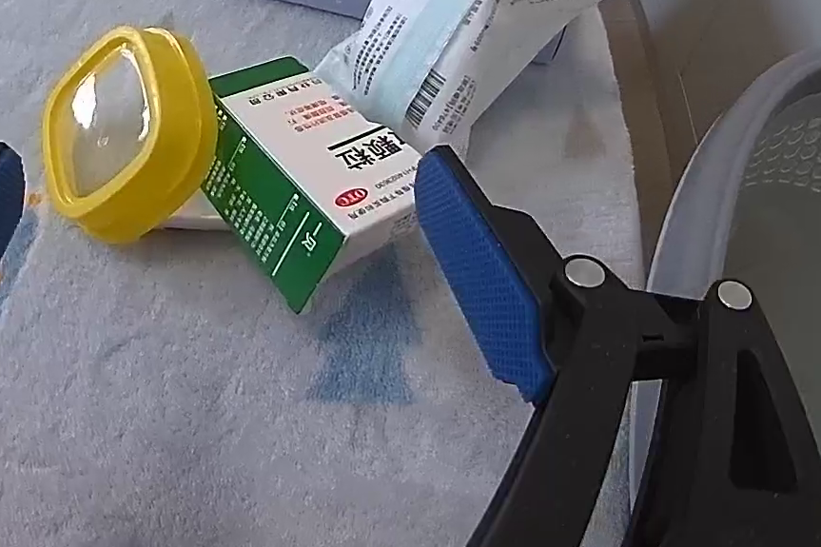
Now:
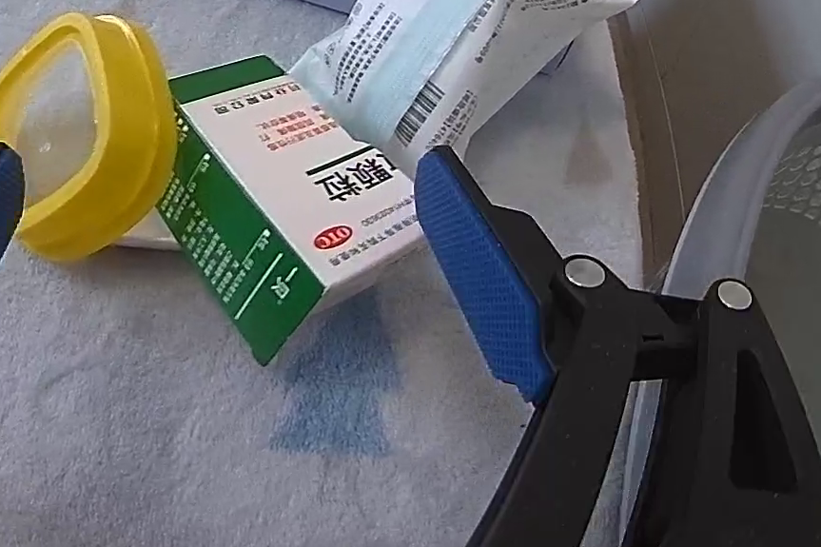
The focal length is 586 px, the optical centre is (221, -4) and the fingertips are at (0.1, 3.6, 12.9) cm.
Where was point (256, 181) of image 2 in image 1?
[286, 156]
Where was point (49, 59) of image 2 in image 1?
[103, 68]
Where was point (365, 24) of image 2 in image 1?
[376, 25]
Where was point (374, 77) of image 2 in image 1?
[385, 70]
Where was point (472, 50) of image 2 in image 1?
[467, 41]
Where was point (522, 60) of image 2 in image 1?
[515, 49]
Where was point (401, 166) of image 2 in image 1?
[410, 141]
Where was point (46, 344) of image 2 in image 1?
[105, 318]
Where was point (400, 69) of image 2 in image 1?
[406, 62]
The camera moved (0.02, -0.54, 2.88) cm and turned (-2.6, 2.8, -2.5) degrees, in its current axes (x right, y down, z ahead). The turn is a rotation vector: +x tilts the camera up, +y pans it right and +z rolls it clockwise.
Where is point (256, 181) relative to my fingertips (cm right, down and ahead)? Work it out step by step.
Same point in image 1: (286, 156)
Lens distortion: small
With the camera's turn undone = (286, 156) rotated by (2.6, -2.8, 2.5) degrees = (250, 129)
Shift in y = 129 - 181 = -52 px
Pixels from centre = 129 - (-4) = 133 px
Depth = (focal length · move down - pixels from centre · move ahead) / shift = (586 · (-0.54) - 133 · 2.88) / (-52) = (-316.44 - 383.04) / (-52) = -699.48 / (-52) = 13.5 cm
Right of the camera ≈ 0.8 cm
Down from the camera ≈ 4.4 cm
Offset = (right, down, depth) - fingertips = (0.8, 4.4, 13.5) - (0.1, 3.6, 12.9) = (0.7, 0.8, 0.6) cm
Is that point where the fingertips would close? yes
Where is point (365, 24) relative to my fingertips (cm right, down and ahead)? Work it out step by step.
Same point in image 1: (376, 25)
Lens distortion: small
With the camera's turn undone = (376, 25) rotated by (2.6, -2.8, 2.5) degrees = (345, 4)
Shift in x = 345 - 365 = -20 px
Pixels from centre = 345 - 221 = 124 px
Depth = (focal length · move right - pixels from centre · move ahead) / shift = (586 · 0.02 - 124 · 2.88) / (-20) = (11.72 - 357.12) / (-20) = -345.4 / (-20) = 17.3 cm
Right of the camera = (x - centre x) · depth / focal length = (365 - 221) · 17.3 / 586 = 4.3 cm
Down from the camera = (y - centre y) · depth / focal length = (24 - (-4)) · 17.3 / 586 = 0.8 cm
Offset = (right, down, depth) - fingertips = (4.3, 0.8, 17.3) - (0.1, 3.6, 12.9) = (4.2, -2.8, 4.4) cm
Is that point where the fingertips would close? no
